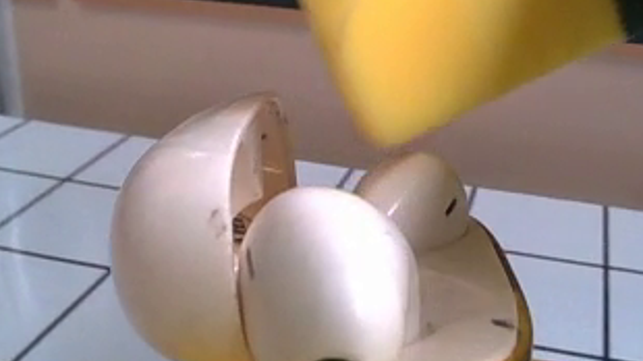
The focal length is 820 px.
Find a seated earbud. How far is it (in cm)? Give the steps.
Position in the image: (415, 187)
Endpoints: (385, 162), (459, 236)
Span in pixels = √((459 − 385)² + (236 − 162)²) = 105 px
Physical span ≈ 1.3 cm
Depth = focal length × physical span ÷ span in pixels = 820 × 1.3 ÷ 105 = 10.2 cm
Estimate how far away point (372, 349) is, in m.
0.06
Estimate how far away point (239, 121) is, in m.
0.08
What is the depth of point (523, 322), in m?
0.08
